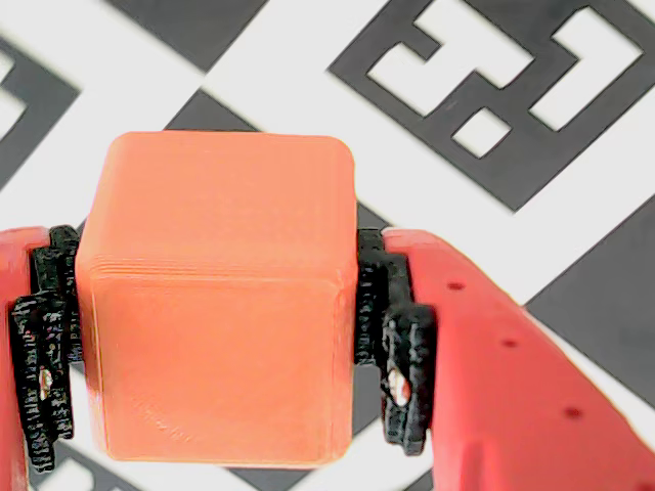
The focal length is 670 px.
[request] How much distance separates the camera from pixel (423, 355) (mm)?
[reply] The depth is 85 mm.
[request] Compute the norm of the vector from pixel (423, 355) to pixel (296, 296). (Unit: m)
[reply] It comes to 0.021 m.
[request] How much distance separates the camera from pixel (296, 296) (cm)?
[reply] 9.6 cm, roughly.
